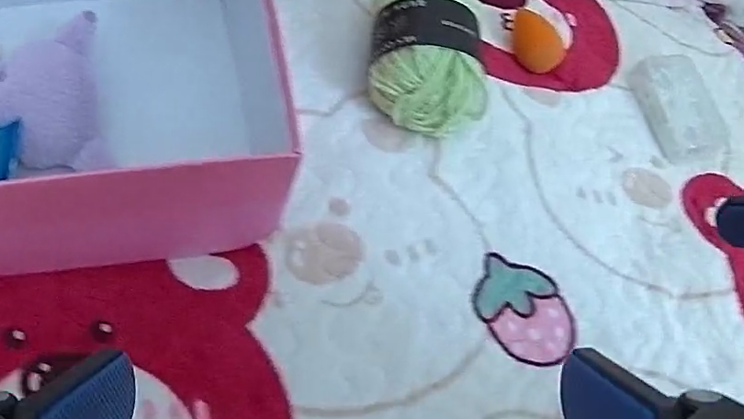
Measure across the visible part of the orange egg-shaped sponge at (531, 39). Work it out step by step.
Actual span ~ 5.1 cm
Edge pixels: (511, 19), (558, 65)
Apparent span = sqrt((558 - 511)**2 + (65 - 19)**2) = 66 px
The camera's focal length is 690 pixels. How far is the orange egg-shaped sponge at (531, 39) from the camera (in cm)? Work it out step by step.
Depth = focal length * actual span / apparent span = 690 * 5.1 / 66 = 53.3 cm
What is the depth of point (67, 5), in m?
0.443
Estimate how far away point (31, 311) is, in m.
0.346
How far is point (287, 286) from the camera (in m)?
0.392
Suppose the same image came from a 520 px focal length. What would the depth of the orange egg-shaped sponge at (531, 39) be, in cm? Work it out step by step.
Depth = focal length * actual span / apparent span = 520 * 5.1 / 66 = 40.2 cm
